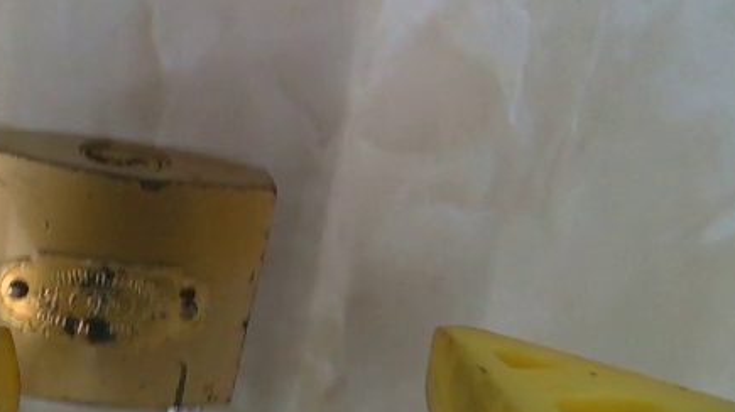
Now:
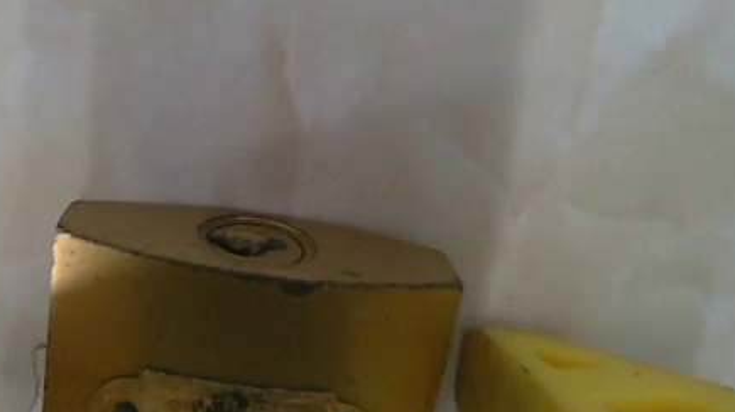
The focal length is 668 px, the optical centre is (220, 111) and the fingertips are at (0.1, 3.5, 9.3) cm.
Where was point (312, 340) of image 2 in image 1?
[163, 226]
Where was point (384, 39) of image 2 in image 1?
[225, 8]
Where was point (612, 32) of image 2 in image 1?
[390, 12]
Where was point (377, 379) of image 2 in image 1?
[213, 258]
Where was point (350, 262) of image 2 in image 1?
[194, 171]
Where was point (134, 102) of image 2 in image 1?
[32, 49]
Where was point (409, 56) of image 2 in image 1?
[244, 22]
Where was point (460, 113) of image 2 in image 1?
[281, 67]
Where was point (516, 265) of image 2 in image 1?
[323, 184]
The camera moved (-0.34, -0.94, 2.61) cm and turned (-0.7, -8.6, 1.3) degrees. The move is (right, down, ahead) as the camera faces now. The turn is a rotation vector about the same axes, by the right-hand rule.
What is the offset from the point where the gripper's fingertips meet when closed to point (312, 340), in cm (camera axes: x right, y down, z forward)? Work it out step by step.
Same point in image 1: (163, 226)
Lens distortion: small
With the camera's turn undone = (163, 226) rotated by (0.7, 8.6, -1.3) degrees = (266, 218)
Disparity in y = 218 − 340 = -122 px
Pixels from centre = 218 − 111 = 107 px
Depth = (focal length × move down − pixels from centre × move ahead) / disparity = (668 × (-0.94) − 107 × 2.61) / (-122) = (-627.92 − 279.27) / (-122) = -907.19 / (-122) = 7.4 cm
Right of the camera = (x − centre x) × depth / focal length = (312 − 220) × 7.4 / 668 = 1.0 cm
Down from the camera = (y − centre y) × depth / focal length = (340 − 111) × 7.4 / 668 = 2.5 cm
Offset = (right, down, depth) − fingertips = (1.0, 2.5, 7.4) − (0.1, 3.5, 9.3) = (0.9, -1.0, -1.9) cm
Between the fingers? maybe
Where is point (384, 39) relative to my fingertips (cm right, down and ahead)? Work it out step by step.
Same point in image 1: (225, 8)
Lens distortion: small
With the camera's turn undone = (225, 8) rotated by (0.7, 8.6, -1.3) degrees = (324, -3)
Disparity in x = 324 − 384 = -60 px
Pixels from centre = 324 − 220 = 104 px
Depth = (focal length × move right − pixels from centre × move ahead) / disparity = (668 × (-0.34) − 104 × 2.61) / (-60) = (-227.12 − 271.44) / (-60) = -498.56 / (-60) = 8.3 cm
Right of the camera = (x − centre x) × depth / focal length = (384 − 220) × 8.3 / 668 = 2.0 cm
Down from the camera = (y − centre y) × depth / focal length = (39 − 111) × 8.3 / 668 = -0.9 cm
Offset = (right, down, depth) − fingertips = (2.0, -0.9, 8.3) − (0.1, 3.5, 9.3) = (1.9, -4.4, -1.0) cm
Between the fingers? no
